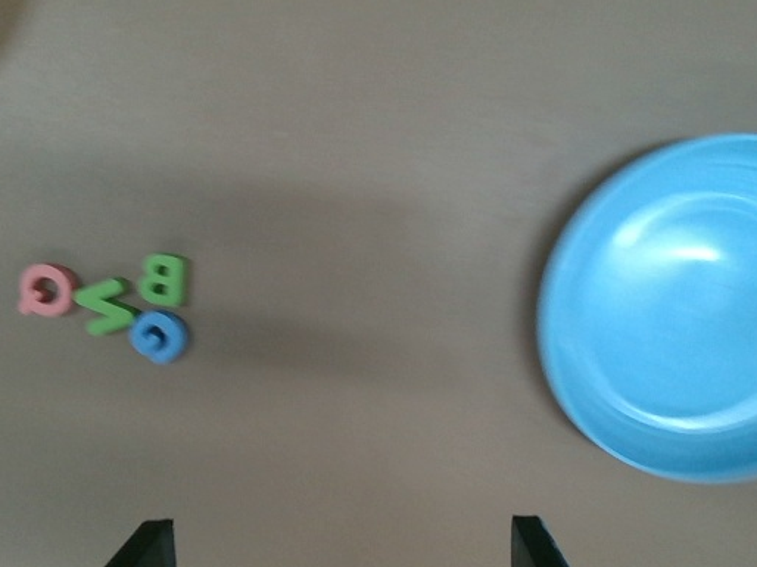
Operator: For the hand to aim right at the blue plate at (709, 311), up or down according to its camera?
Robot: up
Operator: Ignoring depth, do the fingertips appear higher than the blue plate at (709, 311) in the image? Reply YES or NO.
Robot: NO
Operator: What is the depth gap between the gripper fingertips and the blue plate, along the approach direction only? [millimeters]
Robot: 176
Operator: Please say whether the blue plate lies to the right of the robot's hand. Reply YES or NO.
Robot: YES
